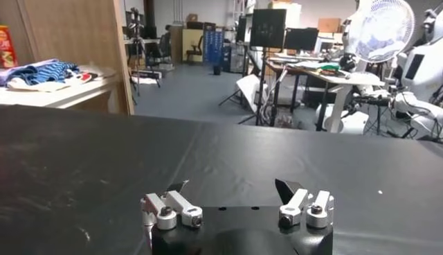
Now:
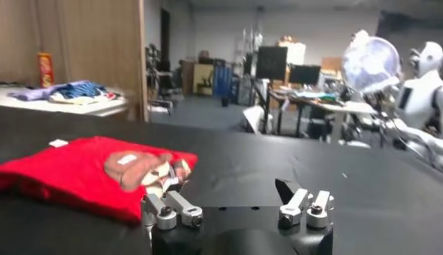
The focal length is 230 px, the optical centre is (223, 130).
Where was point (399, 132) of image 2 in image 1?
[408, 106]
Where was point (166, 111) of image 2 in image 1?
[155, 82]
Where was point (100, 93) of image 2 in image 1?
[72, 74]
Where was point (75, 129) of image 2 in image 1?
[33, 134]
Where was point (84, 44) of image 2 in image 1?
[49, 12]
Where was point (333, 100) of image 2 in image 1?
[335, 70]
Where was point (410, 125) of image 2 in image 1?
[419, 96]
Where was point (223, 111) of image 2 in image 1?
[215, 80]
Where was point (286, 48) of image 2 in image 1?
[284, 11]
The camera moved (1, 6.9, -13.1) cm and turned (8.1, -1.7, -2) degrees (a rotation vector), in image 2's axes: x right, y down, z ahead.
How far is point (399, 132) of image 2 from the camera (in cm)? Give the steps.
Same point in image 1: (408, 106)
Lens distortion: small
Corrected for the turn = (408, 106) rotated by (-8.1, 1.7, 2) degrees = (419, 145)
Shift in x = 419 − 399 = 20 px
Pixels from centre = 419 − 223 = 196 px
Depth = (focal length × move right − pixels from centre × move ahead) ÷ shift = (230 × 1 − 196 × (-13.1)) ÷ 20 = (230 − (-2567.6)) ÷ 20 = 2797.6 ÷ 20 = 139.9 cm
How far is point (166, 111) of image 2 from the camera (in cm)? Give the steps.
Same point in image 1: (155, 82)
Lens distortion: small
Corrected for the turn = (155, 82) rotated by (-8.1, 1.7, 2) degrees = (165, 113)
Shift in y = 113 − 111 = 2 px, too small to triangulate
Estimated depth ≈ 474.6 cm
